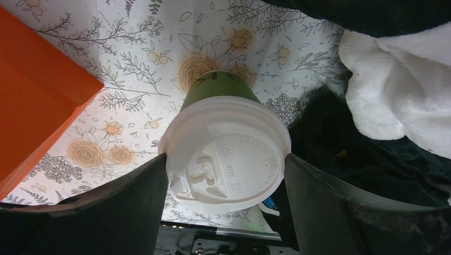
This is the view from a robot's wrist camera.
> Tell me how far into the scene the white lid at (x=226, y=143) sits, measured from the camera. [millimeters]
133 millimeters.
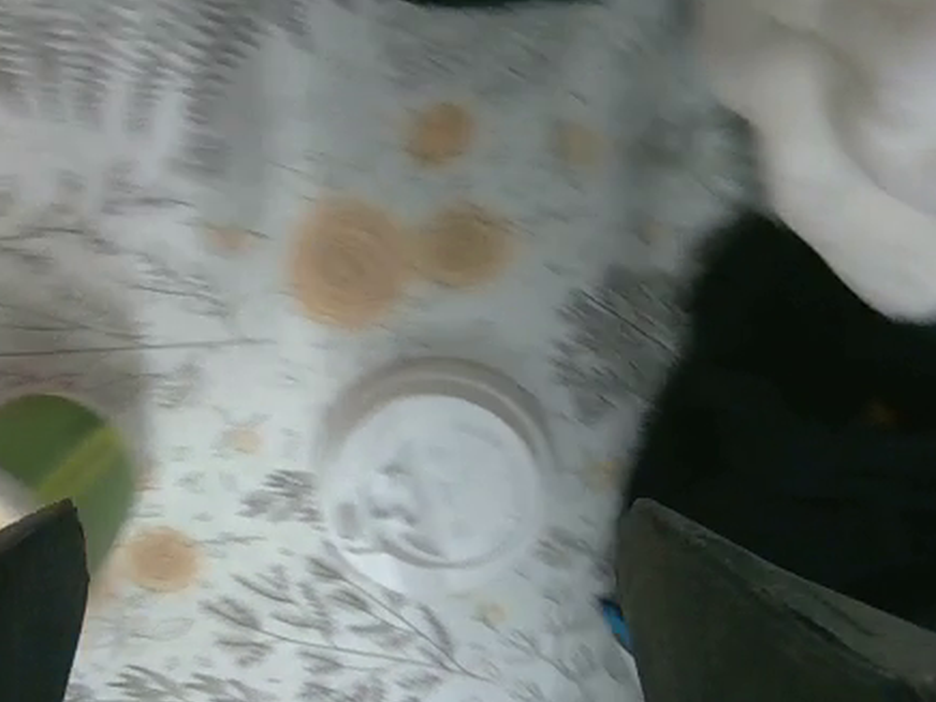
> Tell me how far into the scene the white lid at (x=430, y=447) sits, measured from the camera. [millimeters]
347 millimeters.
